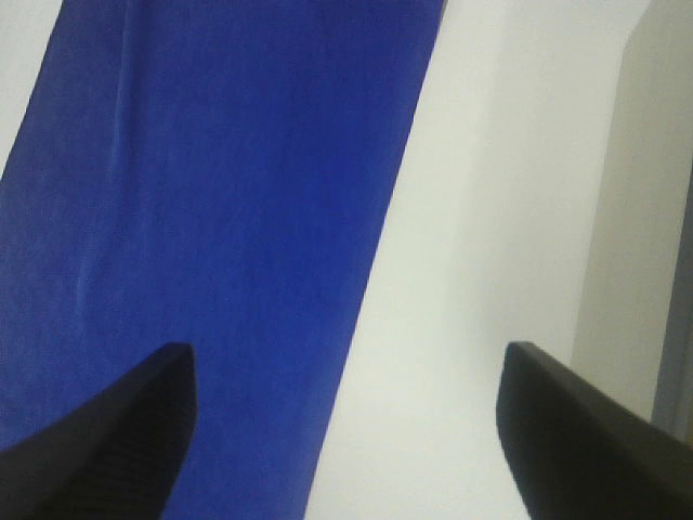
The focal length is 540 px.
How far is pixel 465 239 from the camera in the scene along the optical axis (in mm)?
411

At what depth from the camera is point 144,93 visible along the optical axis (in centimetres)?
46.0

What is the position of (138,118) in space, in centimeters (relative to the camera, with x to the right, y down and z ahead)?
(-17.6, -10.3, 45.9)

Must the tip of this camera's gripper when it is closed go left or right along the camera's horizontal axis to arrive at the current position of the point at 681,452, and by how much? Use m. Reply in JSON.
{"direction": "right", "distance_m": 0.047}

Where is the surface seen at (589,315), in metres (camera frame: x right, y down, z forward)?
(0.174, 0.053, 0.391)

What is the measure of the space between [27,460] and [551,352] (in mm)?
376

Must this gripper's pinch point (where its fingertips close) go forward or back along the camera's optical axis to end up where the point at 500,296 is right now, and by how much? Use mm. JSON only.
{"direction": "forward", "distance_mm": 282}

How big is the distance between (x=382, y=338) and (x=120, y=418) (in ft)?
1.106

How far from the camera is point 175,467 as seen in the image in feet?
0.359

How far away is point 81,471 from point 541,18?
44.1 centimetres

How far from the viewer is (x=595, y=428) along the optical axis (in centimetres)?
8.3

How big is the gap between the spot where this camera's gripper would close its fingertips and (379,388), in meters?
0.301

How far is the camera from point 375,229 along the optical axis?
420 millimetres

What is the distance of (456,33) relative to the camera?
42.7cm

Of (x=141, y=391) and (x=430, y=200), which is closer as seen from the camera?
(x=141, y=391)

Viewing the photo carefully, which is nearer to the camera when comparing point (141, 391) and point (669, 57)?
point (141, 391)

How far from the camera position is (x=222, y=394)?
0.425 metres

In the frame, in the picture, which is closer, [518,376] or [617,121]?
[518,376]

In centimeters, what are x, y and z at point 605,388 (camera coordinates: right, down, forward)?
(18.2, 10.4, 38.5)

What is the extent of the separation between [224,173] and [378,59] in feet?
0.505

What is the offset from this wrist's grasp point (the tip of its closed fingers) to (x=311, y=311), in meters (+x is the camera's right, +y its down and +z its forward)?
(-0.028, 0.023, 0.301)

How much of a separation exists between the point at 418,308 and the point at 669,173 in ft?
0.668

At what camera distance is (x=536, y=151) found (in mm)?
409

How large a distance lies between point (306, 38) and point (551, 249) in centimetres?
25.4

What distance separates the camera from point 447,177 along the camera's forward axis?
0.417 metres
